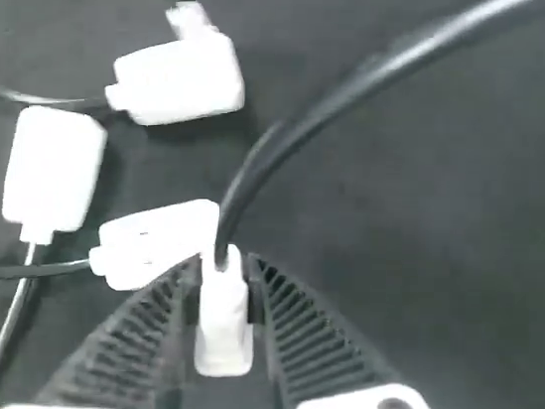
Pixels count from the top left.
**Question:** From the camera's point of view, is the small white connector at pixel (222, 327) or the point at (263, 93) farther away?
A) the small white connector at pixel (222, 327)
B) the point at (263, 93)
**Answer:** B)

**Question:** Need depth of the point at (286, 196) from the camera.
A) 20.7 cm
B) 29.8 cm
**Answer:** A)

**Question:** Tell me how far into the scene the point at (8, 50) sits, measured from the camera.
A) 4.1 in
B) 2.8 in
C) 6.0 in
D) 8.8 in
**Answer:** D)

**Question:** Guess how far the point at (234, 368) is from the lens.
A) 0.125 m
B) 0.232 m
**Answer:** A)

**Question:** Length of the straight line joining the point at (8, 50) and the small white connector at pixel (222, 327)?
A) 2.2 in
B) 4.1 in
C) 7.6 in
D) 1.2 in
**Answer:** C)

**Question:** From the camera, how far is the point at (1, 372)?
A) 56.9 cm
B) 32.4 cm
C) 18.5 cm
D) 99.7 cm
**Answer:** C)

